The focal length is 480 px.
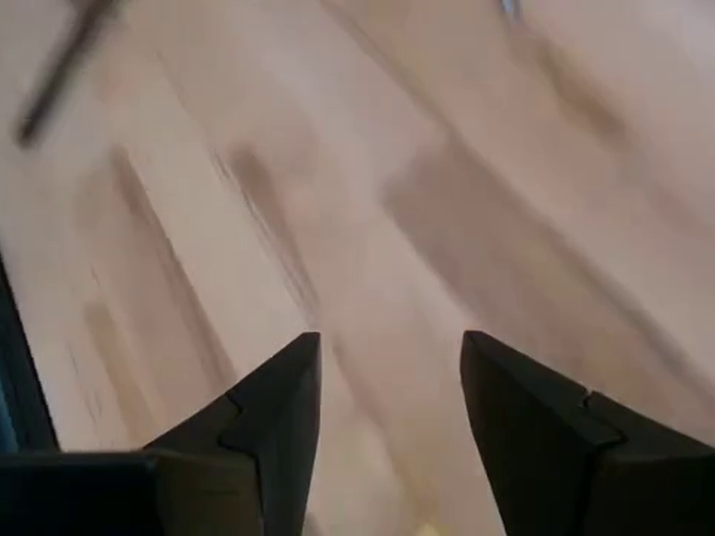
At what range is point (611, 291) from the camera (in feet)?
0.526

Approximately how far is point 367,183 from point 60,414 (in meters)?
0.184

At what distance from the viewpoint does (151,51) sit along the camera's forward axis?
10.36 inches

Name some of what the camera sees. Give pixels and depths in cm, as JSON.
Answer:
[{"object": "table", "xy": [388, 372], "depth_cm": 18.0}]

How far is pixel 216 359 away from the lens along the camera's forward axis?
0.206 metres

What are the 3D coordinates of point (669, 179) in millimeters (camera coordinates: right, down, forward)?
(105, -30, 162)

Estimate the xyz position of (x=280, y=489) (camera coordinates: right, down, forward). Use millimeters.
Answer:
(-11, 31, 68)

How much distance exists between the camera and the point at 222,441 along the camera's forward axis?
5.9 cm

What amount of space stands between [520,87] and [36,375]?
0.265 m

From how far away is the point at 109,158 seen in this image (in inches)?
10.08

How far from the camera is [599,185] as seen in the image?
169mm

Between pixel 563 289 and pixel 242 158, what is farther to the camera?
pixel 242 158

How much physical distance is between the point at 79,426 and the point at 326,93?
19.3 centimetres

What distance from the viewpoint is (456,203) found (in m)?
0.185

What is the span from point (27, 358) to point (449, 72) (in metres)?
0.247

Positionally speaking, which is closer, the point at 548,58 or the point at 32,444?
the point at 548,58

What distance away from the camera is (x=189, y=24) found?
0.845 ft
